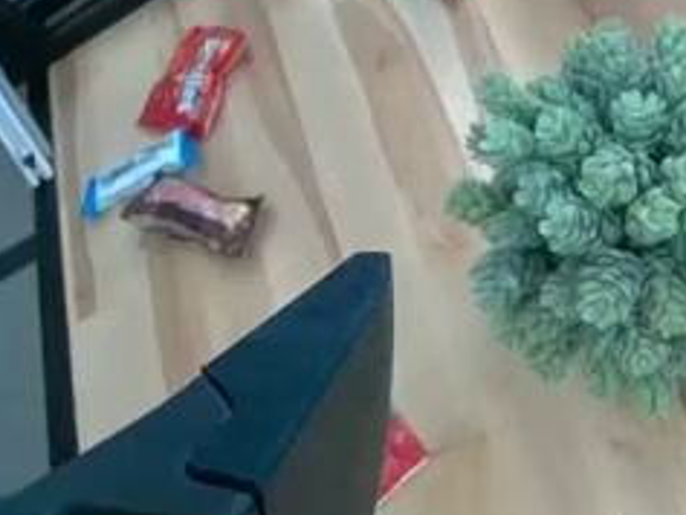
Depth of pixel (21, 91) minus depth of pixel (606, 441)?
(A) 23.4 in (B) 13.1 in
(B) 13.1 in

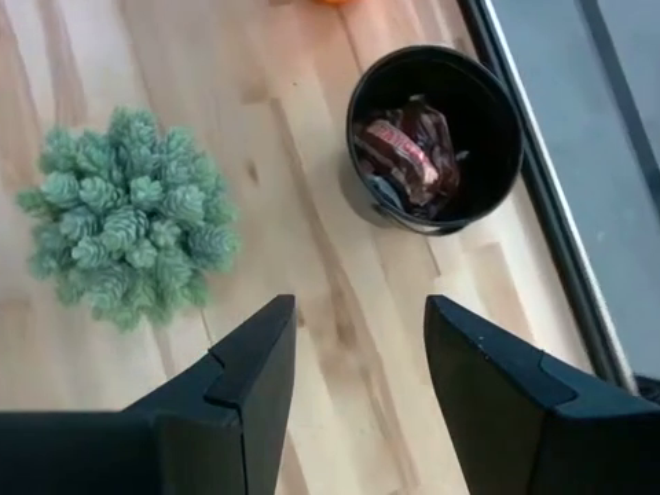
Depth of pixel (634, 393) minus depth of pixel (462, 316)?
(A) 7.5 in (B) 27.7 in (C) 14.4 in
(C) 14.4 in

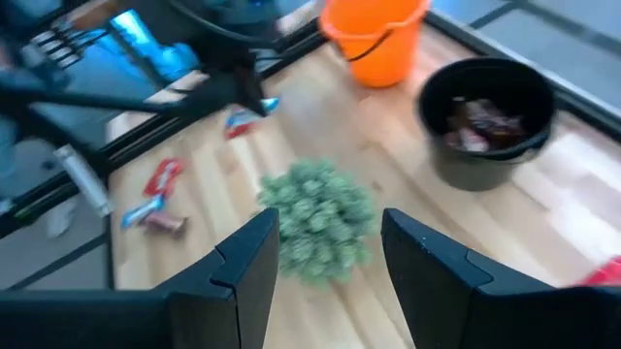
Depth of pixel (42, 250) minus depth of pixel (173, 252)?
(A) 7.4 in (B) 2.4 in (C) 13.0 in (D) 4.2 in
(D) 4.2 in

